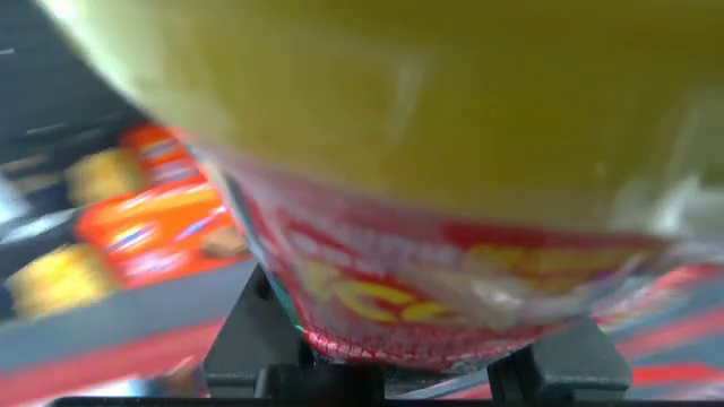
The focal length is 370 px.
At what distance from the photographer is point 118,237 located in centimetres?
37.0

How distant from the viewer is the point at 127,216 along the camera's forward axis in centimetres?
36.1

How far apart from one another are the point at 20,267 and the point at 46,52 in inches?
9.95

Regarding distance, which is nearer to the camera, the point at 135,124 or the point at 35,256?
the point at 35,256

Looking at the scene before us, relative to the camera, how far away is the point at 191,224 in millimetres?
382

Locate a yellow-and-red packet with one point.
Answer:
(430, 170)

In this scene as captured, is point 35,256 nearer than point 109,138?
Yes

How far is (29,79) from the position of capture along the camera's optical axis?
17.60 inches

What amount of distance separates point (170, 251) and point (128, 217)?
56 millimetres

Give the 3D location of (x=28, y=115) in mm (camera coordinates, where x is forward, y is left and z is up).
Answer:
(469, 416, 108)

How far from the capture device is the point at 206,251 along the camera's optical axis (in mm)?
409

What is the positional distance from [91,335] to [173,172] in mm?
232

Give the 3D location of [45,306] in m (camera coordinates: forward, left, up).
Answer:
(0.390, 0.330, -0.109)

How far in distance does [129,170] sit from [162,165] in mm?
41

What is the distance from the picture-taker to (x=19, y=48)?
0.43m

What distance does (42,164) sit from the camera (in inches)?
18.54

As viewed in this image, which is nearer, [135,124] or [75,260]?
[75,260]

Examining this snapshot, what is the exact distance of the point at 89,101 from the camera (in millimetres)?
479
